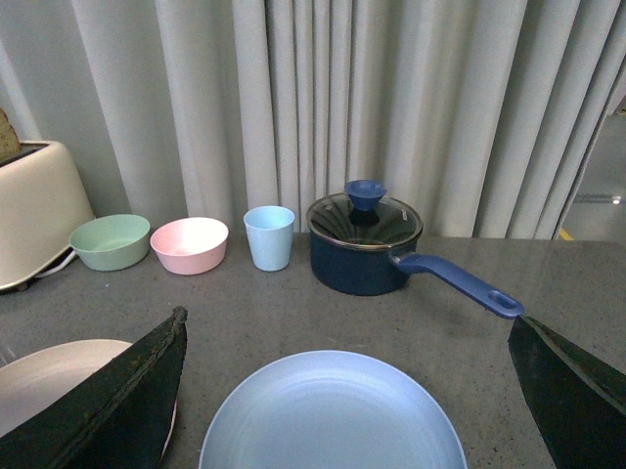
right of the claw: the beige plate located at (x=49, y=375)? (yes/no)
No.

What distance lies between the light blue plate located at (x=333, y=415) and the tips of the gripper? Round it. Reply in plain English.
The light blue plate located at (x=333, y=415) sits 32 cm from the gripper's fingertips.

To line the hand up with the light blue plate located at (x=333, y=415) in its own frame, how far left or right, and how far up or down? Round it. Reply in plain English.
To center the light blue plate located at (x=333, y=415) on the tool axis, the gripper moves 1 cm right and 27 cm down.

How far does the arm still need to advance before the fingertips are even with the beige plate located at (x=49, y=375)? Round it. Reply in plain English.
For the fingertips to be even with the beige plate located at (x=49, y=375), the arm must advance 20 cm.

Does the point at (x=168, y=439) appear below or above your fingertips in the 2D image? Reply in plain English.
In the 2D image, the point at (x=168, y=439) is below the fingertips.

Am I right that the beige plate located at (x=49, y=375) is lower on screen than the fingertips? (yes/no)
Yes.

